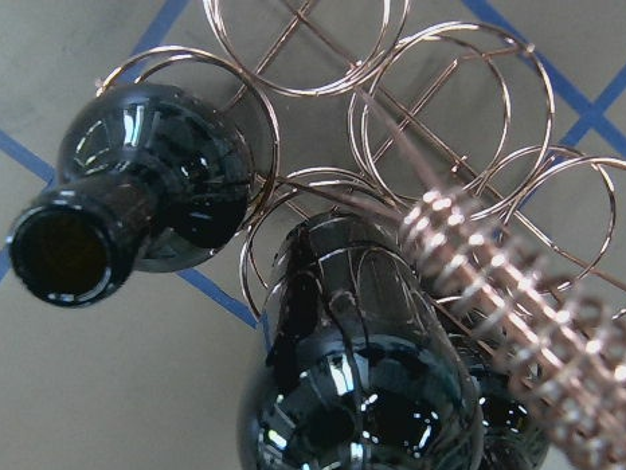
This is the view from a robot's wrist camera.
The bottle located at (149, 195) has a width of 0.07 m.
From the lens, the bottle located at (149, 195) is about 0.20 m away.
